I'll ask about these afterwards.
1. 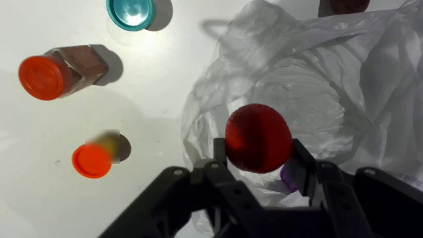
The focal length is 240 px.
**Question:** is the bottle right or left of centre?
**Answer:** Left.

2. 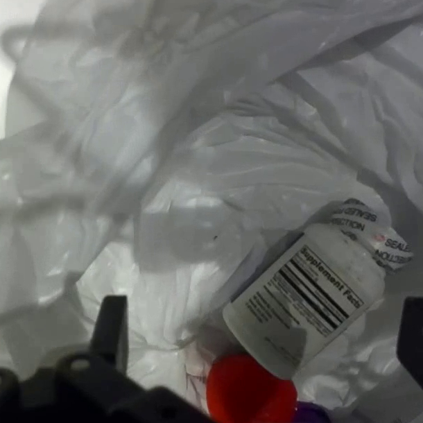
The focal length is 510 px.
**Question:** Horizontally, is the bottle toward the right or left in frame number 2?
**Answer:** Right.

